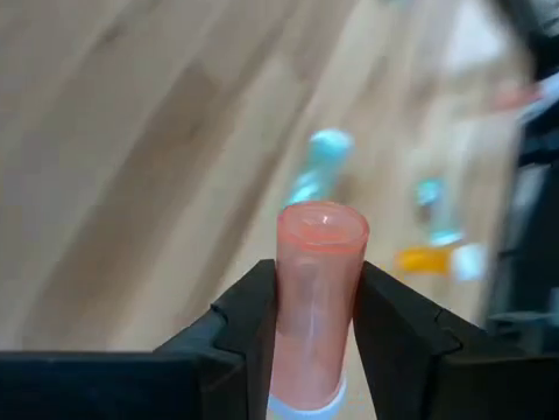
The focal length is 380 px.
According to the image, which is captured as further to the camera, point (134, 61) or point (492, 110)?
point (492, 110)

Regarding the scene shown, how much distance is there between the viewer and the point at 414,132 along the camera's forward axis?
375mm

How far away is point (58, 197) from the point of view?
185 mm

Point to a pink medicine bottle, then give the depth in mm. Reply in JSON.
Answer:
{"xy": [311, 296], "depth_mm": 96}

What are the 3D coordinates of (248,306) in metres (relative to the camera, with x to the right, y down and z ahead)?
(-0.006, 0.019, 0.075)

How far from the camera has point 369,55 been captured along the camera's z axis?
340mm

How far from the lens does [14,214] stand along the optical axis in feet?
0.57

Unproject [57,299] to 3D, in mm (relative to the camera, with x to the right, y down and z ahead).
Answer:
(-107, 43, 181)

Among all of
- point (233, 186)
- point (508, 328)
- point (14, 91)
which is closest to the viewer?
point (14, 91)

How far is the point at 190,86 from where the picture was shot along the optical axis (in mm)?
232

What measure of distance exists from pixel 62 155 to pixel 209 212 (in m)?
0.08

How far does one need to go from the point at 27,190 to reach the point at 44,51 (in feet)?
0.23

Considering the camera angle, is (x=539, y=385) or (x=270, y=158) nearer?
(x=539, y=385)

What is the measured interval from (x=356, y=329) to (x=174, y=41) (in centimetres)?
20.4

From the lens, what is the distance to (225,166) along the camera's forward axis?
0.24 m

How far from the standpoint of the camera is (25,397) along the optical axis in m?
0.04

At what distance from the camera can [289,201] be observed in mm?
272

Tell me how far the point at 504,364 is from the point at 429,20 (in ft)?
1.47
